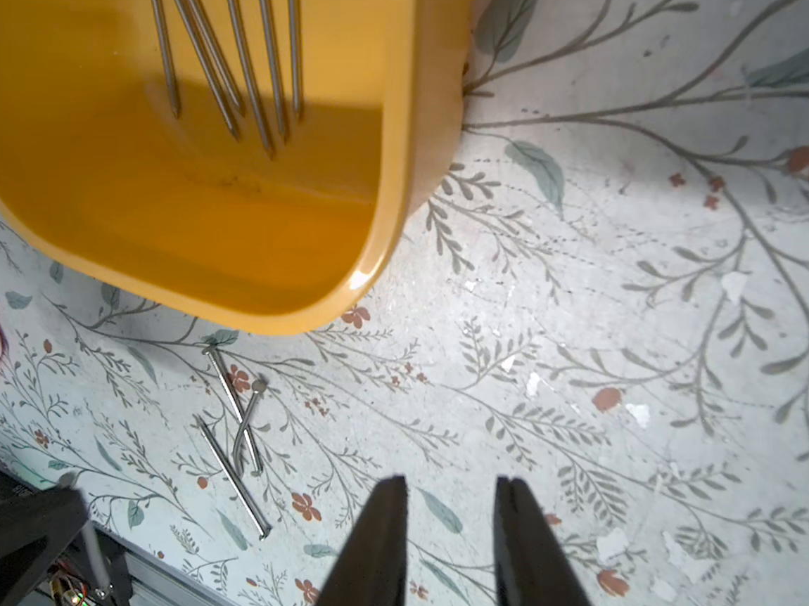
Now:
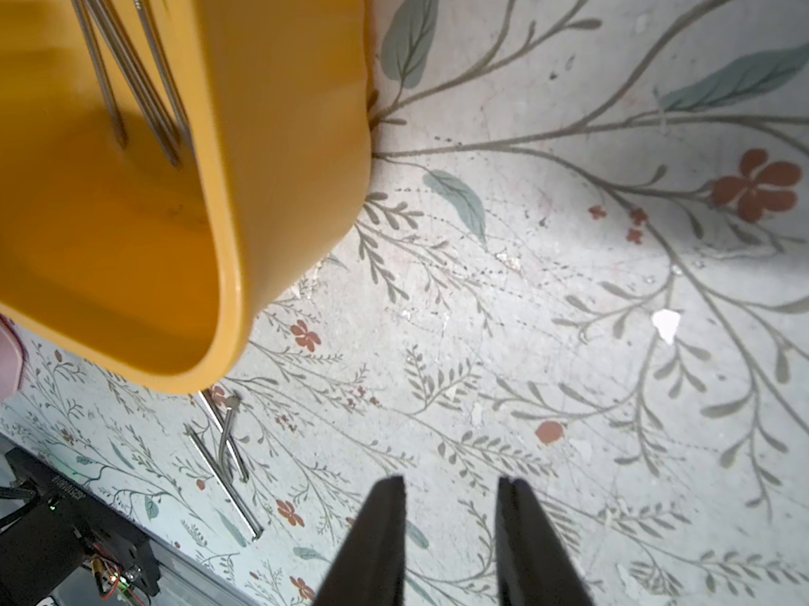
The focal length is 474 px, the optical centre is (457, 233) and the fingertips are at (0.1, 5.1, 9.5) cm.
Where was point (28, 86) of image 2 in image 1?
[92, 43]
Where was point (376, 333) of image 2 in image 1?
[434, 306]
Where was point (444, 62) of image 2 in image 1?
[541, 38]
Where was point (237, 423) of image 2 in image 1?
[259, 411]
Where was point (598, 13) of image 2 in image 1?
out of view
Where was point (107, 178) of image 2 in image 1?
[156, 146]
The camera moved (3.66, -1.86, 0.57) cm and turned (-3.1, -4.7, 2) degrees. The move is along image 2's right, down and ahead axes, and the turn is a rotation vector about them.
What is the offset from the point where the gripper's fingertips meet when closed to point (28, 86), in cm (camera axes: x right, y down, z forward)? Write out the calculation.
Same point in image 1: (92, 43)
Lens distortion: small
Without the rotation = (92, 43) rotated by (3.1, 4.7, -2) degrees = (137, 36)
Disparity in x = 137 - 28 = 109 px
Pixels from centre = 137 - 457 = -320 px
Depth = (focal length * move right - pixels from centre * move ahead) / disparity = (474 * 3.66 - (-320) * 0.57) / 109 = (1734.84 - (-182.4)) / 109 = 1917.24 / 109 = 17.6 cm
Right of the camera: about -16.0 cm
Down from the camera: about -5.1 cm
Offset = (right, down, depth) - fingertips = (-16.0, -5.1, 17.6) - (0.1, 5.1, 9.5) = (-16.1, -10.2, 8.1) cm
Would closing now pinch that exact spot? no
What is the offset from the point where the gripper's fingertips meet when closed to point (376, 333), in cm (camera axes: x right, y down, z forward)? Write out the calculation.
Same point in image 1: (434, 306)
Lens distortion: small
Without the rotation = (434, 306) rotated by (3.1, 4.7, -2) degrees = (475, 280)
Disparity in x = 475 - 376 = 99 px
Pixels from centre = 475 - 457 = 18 px
Depth = (focal length * move right - pixels from centre * move ahead) / disparity = (474 * 3.66 - 18 * 0.57) / 99 = (1734.84 - 10.26) / 99 = 1724.58 / 99 = 17.4 cm
Right of the camera: about -2.9 cm
Down from the camera: about 3.4 cm
Offset = (right, down, depth) - fingertips = (-2.9, 3.4, 17.4) - (0.1, 5.1, 9.5) = (-3.0, -1.7, 7.9) cm
Would closing now pinch that exact spot? no
